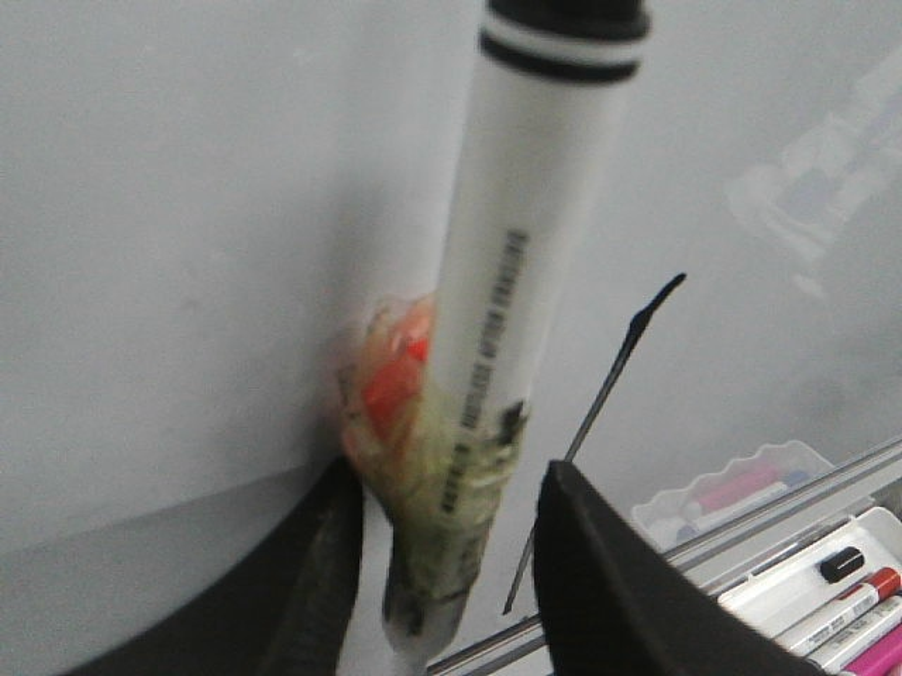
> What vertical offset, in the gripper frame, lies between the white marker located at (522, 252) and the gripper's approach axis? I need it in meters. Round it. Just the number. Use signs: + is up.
0.05
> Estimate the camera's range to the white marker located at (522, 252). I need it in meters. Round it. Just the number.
0.08
